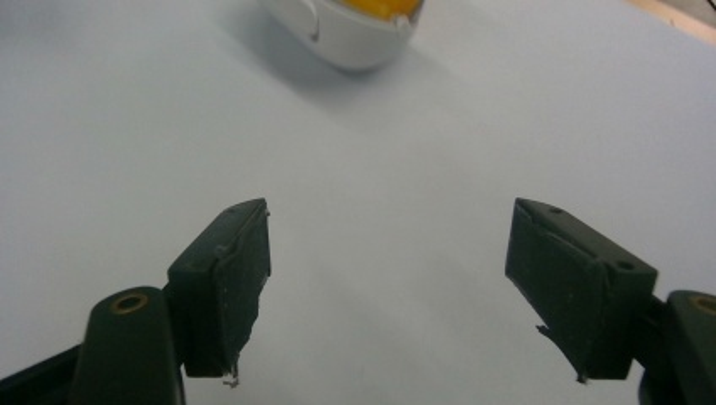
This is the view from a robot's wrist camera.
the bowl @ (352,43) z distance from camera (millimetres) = 234
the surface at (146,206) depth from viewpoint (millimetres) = 215
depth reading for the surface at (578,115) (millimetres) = 253
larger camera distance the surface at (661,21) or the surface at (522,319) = surface at (661,21)
